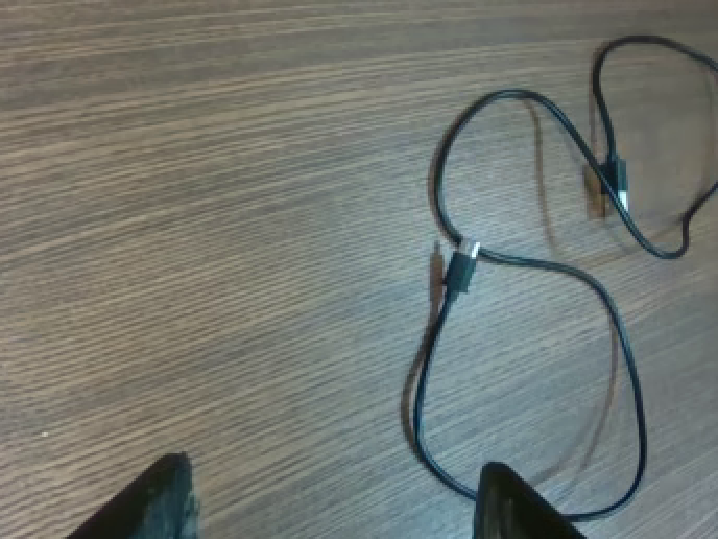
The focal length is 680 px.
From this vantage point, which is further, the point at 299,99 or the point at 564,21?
the point at 564,21

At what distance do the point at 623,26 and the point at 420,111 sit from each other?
0.510ft

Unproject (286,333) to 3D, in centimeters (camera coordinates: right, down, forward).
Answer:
(-2.7, 2.4, 25.7)

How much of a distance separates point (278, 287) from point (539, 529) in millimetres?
192

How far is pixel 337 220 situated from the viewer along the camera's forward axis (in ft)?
0.89

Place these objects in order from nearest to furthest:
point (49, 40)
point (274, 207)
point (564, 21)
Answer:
point (49, 40) → point (274, 207) → point (564, 21)

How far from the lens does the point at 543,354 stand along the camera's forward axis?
32.4 centimetres

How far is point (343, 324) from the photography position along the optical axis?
0.884 feet

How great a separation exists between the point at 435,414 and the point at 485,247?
0.08 m

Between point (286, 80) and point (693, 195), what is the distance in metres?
0.26

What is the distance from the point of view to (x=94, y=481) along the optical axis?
0.22 m

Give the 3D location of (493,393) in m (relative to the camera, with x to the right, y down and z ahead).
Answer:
(0.060, 0.056, 0.307)

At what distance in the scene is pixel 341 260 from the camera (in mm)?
271

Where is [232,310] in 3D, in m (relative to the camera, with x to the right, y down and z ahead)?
(-0.046, 0.015, 0.247)

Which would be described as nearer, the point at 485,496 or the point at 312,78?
the point at 485,496

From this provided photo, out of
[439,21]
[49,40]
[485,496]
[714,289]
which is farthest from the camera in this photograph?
[714,289]

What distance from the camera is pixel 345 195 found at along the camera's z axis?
274 millimetres

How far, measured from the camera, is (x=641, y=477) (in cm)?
35.4

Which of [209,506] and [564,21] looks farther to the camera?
[564,21]

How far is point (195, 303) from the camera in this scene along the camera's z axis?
0.785ft

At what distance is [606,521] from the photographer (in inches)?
13.32

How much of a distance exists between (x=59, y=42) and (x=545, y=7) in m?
0.24

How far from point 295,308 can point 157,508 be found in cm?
18.4
